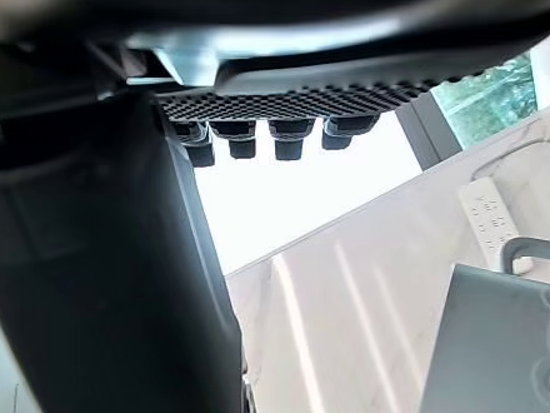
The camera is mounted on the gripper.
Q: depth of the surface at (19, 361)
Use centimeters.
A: 5.0 centimeters.
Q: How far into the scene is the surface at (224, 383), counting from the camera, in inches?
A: 2.5 inches.
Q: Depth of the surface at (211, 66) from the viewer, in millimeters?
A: 63 millimeters.
